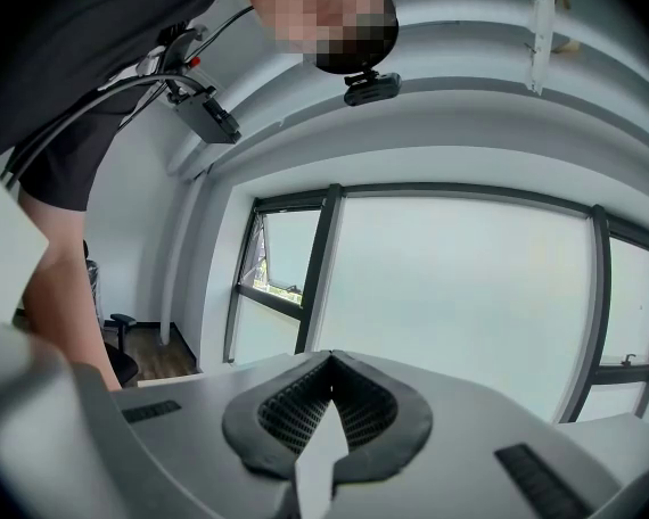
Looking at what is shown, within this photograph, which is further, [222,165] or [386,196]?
[222,165]

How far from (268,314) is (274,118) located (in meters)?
1.343

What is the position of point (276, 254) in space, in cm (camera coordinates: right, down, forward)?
(-45.1, -4.9, 157.5)

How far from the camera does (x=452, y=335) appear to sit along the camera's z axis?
26.25 inches

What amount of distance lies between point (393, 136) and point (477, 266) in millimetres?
727

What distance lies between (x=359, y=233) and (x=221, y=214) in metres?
1.197

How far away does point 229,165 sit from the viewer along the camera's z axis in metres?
1.412

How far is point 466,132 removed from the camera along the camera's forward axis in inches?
18.69

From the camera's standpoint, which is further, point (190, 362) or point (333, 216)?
point (190, 362)

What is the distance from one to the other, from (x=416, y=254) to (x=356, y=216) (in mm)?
426

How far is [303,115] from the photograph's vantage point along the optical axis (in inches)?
31.49

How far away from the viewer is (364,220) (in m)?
1.019

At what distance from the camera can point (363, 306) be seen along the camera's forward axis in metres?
0.934

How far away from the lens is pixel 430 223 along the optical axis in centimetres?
81.0

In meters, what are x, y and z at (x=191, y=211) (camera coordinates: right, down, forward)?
(-1.420, -0.523, 1.563)

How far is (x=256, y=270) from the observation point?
1.638m

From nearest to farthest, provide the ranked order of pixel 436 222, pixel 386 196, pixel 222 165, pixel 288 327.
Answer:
1. pixel 436 222
2. pixel 386 196
3. pixel 288 327
4. pixel 222 165

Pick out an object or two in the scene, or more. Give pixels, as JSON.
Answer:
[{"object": "big window", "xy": [463, 304]}]
